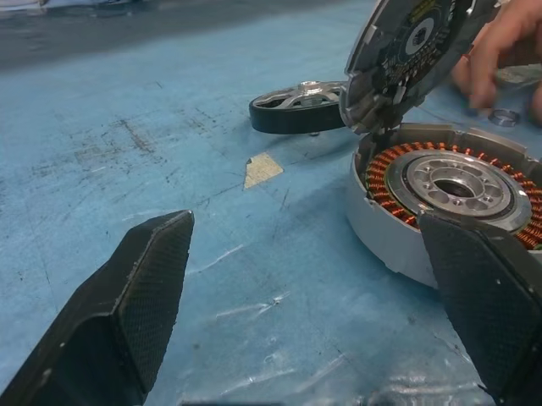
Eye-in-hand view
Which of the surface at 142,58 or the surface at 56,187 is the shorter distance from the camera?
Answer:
surface at 56,187
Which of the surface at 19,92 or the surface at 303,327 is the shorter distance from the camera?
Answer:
surface at 303,327
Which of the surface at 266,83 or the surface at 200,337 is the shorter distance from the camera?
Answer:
surface at 200,337
